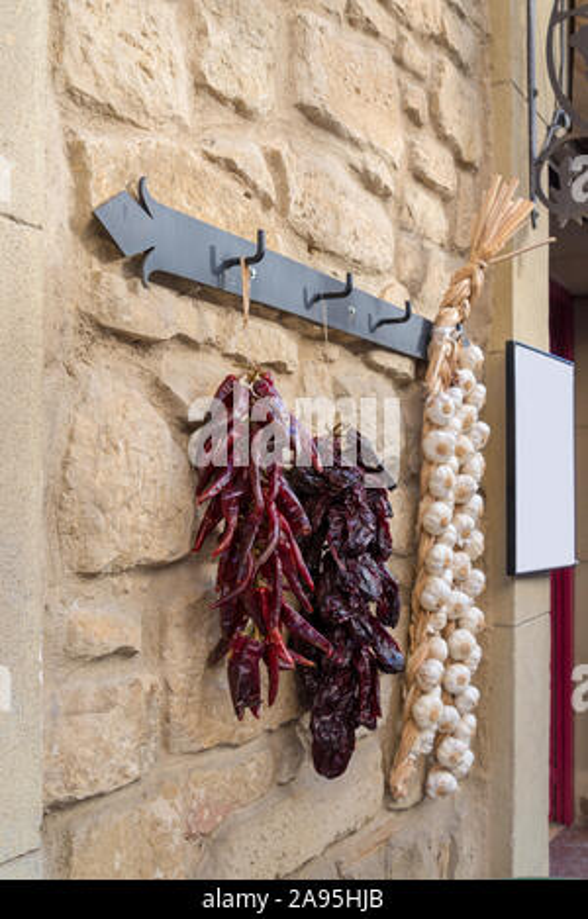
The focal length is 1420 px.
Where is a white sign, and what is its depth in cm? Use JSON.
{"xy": [539, 461], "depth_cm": 252.7}
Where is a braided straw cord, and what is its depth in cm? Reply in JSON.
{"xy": [438, 383], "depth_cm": 221.0}
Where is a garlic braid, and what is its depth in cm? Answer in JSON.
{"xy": [449, 524], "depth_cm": 221.3}
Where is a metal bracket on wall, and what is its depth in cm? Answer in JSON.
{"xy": [267, 273], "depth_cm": 182.2}
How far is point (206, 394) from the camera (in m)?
1.768
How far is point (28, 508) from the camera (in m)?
1.497
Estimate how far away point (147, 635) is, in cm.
169.1
